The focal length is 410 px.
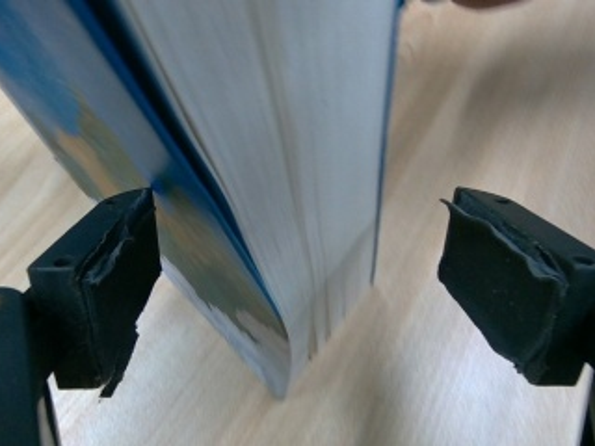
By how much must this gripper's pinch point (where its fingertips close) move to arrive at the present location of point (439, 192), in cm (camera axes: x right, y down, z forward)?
(5.7, -1.5, 6.5)

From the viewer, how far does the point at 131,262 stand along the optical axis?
83 mm

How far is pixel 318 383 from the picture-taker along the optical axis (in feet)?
0.438

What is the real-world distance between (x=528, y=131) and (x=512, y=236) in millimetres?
144

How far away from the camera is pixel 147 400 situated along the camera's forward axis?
0.133m

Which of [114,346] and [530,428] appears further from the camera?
[530,428]

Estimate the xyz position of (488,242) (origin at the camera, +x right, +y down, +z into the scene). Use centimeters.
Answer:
(3.7, 0.4, 8.1)

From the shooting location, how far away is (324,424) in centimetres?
12.6

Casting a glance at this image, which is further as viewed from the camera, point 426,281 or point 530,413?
point 426,281

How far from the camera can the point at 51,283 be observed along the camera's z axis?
0.067 metres

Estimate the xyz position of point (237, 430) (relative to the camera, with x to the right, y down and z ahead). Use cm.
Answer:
(-1.9, 6.6, 12.6)

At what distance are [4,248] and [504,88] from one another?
0.839ft

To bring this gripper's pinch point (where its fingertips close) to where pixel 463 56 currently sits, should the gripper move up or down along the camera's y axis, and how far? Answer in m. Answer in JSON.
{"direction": "up", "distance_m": 0.096}

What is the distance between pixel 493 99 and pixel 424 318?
129 mm

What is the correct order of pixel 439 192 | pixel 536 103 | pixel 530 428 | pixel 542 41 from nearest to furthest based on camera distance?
pixel 530 428, pixel 439 192, pixel 536 103, pixel 542 41

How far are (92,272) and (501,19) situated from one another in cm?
27.7

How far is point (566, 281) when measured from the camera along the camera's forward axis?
0.216ft

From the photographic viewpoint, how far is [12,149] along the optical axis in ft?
0.693

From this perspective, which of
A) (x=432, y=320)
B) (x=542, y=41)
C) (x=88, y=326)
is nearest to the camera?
(x=88, y=326)

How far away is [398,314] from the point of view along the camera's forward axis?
0.146 meters

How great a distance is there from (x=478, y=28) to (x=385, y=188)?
141 mm

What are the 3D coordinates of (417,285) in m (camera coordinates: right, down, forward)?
(0.044, 0.023, 0.152)

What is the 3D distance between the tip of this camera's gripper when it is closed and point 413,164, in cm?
9.4

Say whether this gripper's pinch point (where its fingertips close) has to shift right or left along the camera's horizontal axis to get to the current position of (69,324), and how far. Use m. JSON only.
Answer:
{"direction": "left", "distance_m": 0.044}

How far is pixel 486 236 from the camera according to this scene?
81 mm

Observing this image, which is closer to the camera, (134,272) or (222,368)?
(134,272)

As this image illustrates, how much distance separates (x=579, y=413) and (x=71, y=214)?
20.7cm
